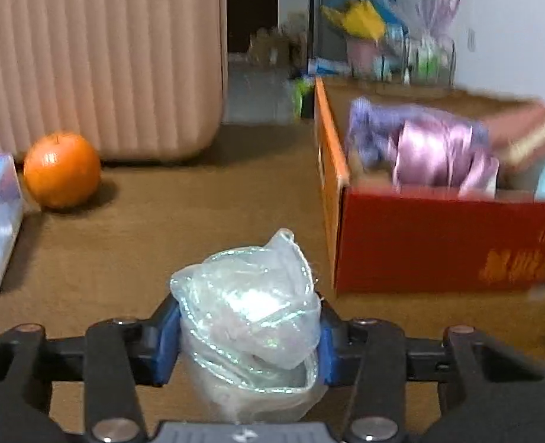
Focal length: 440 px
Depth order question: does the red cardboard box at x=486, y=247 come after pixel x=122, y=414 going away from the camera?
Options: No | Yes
Yes
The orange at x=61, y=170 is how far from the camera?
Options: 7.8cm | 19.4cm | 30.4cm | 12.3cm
30.4cm
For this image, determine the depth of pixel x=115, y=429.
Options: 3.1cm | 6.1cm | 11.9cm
6.1cm
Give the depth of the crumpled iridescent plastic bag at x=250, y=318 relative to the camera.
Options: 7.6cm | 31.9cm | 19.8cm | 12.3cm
12.3cm
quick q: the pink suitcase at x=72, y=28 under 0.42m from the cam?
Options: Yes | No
Yes
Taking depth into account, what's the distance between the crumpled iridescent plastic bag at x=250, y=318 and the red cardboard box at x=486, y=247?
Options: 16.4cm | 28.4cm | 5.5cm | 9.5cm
16.4cm
